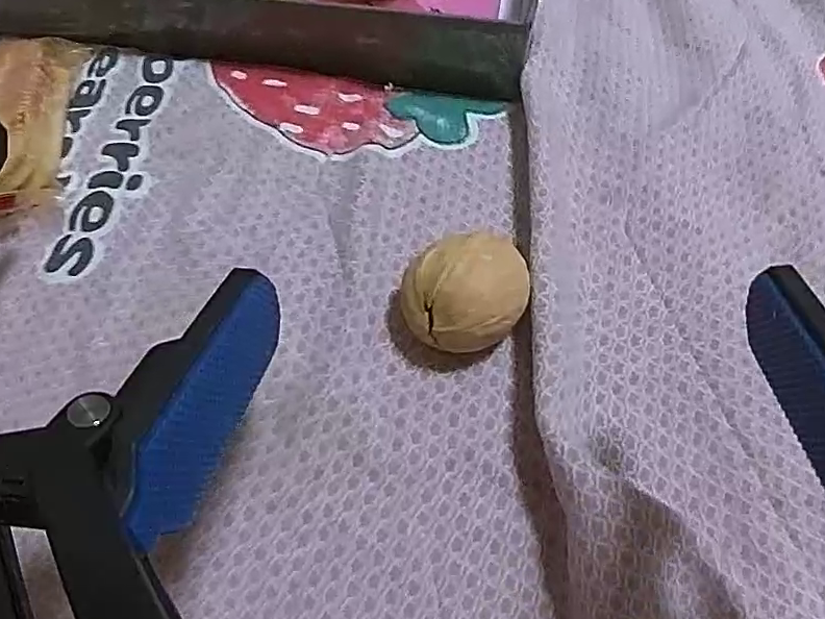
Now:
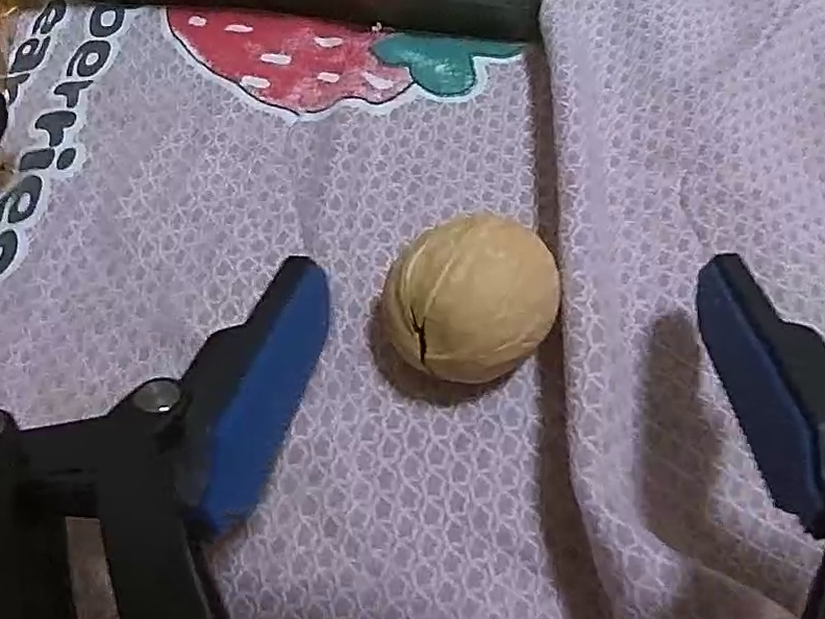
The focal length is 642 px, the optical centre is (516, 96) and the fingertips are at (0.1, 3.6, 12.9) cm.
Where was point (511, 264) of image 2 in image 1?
[496, 264]
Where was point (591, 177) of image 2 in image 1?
[556, 208]
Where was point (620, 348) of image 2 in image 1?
[575, 331]
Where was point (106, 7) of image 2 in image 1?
[156, 57]
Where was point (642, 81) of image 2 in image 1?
[600, 135]
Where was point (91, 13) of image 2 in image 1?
[142, 61]
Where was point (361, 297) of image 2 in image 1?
[382, 292]
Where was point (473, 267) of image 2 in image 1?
[469, 265]
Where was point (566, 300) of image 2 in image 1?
[534, 294]
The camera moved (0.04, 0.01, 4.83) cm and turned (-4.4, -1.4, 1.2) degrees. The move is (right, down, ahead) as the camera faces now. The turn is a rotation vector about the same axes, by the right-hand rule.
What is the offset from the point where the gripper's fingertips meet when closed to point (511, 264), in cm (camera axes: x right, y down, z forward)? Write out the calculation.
Match in image 1: (496, 264)
Lens distortion: small
With the camera's turn undone = (496, 264) rotated by (4.4, 1.4, -1.2) degrees = (515, 212)
Shift in y = 212 − 264 = -52 px
Pixels from centre = 212 − 96 = 116 px
Depth = (focal length × move down − pixels from centre × move ahead) ÷ shift = (642 × 0.01 − 116 × 4.83) ÷ (-52) = (6.42 − 560.28) ÷ (-52) = -553.86 ÷ (-52) = 10.7 cm
Right of the camera = (x − centre x) × depth ÷ focal length = (511 − 516) × 10.7 ÷ 642 = -0.1 cm
Down from the camera = (y − centre y) × depth ÷ focal length = (264 − 96) × 10.7 ÷ 642 = 2.8 cm
From the fingertips = (right, down, depth) − fingertips = (-0.1, 2.8, 10.7) − (0.1, 3.6, 12.9) = (-0.2, -0.8, -2.2) cm
Is that point where the fingertips would close? maybe
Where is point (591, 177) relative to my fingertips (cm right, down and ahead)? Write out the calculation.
Match in image 1: (556, 208)
Lens distortion: small
With the camera's turn undone = (556, 208) rotated by (4.4, 1.4, -1.2) degrees = (573, 157)
Shift in y = 157 − 177 = -20 px
Pixels from centre = 157 − 96 = 61 px
Depth = (focal length × move down − pixels from centre × move ahead) ÷ shift = (642 × 0.01 − 61 × 4.83) ÷ (-20) = (6.42 − 294.63) ÷ (-20) = -288.21 ÷ (-20) = 14.4 cm
Right of the camera = (x − centre x) × depth ÷ focal length = (591 − 516) × 14.4 ÷ 642 = 1.7 cm
Down from the camera = (y − centre y) × depth ÷ focal length = (177 − 96) × 14.4 ÷ 642 = 1.8 cm
From the fingertips = (right, down, depth) − fingertips = (1.7, 1.8, 14.4) − (0.1, 3.6, 12.9) = (1.6, -1.8, 1.5) cm
Is that point where the fingertips would close? no
